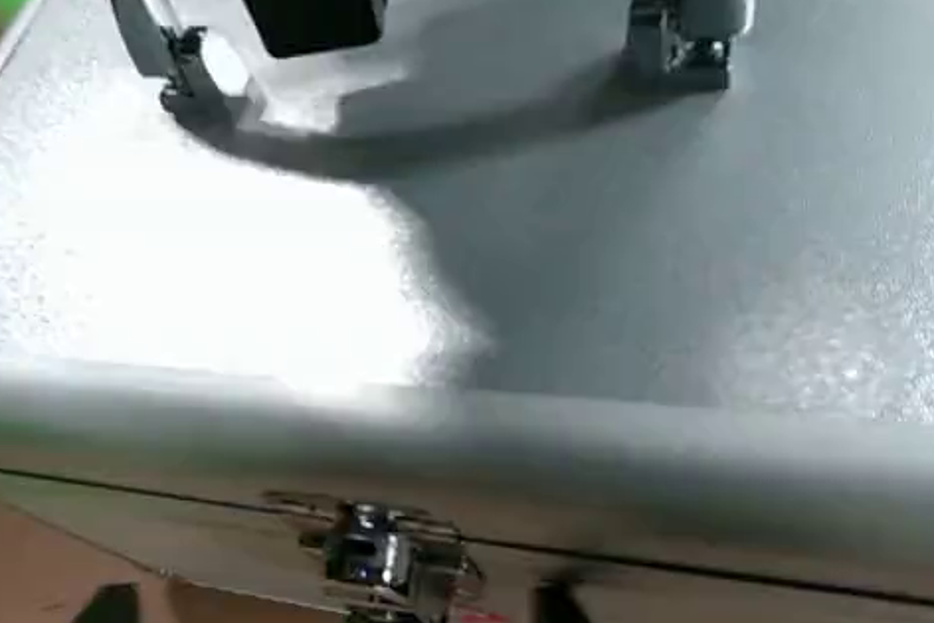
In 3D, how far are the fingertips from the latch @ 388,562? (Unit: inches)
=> roughly 1.3 inches
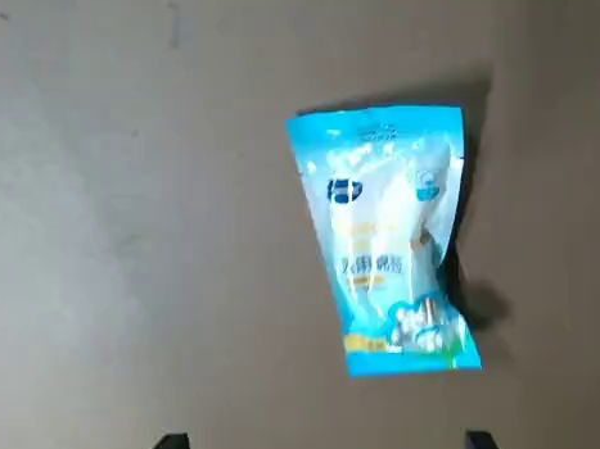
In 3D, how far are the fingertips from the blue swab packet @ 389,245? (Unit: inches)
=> roughly 5.9 inches
